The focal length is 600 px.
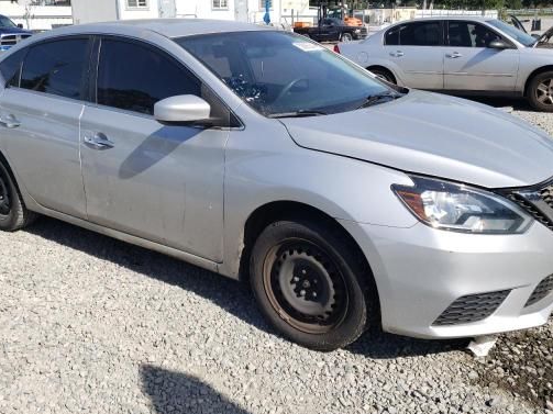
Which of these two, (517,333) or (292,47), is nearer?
(517,333)

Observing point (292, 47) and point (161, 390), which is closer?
point (161, 390)

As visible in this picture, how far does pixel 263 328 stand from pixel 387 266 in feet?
3.15

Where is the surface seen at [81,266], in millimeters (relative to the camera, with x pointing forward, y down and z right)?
(4185, 419, -1374)

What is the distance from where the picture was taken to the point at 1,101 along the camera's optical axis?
4412 millimetres

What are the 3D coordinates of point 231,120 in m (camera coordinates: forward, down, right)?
(3.19, -0.47, -0.24)

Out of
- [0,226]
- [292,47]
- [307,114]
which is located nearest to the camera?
[307,114]

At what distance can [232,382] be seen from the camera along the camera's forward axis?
2919 mm

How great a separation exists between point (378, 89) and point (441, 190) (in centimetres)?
148

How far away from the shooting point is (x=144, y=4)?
27418 mm

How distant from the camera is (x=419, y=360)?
3088 mm

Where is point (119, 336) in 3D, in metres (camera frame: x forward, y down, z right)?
(3.30, 0.72, -0.87)

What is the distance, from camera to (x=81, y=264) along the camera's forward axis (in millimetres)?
4224

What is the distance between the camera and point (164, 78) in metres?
3.52

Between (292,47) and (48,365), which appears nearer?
(48,365)

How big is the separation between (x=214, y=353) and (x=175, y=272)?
3.40ft

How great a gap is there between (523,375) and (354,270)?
0.96 m

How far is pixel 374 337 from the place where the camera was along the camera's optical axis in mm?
3298

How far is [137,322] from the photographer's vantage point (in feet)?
11.3

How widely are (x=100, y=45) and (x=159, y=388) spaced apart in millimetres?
2250

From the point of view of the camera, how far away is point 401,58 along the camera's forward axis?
33.4 ft

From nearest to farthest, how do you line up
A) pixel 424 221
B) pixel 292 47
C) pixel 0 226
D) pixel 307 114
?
pixel 424 221
pixel 307 114
pixel 292 47
pixel 0 226

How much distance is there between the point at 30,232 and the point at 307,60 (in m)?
2.66
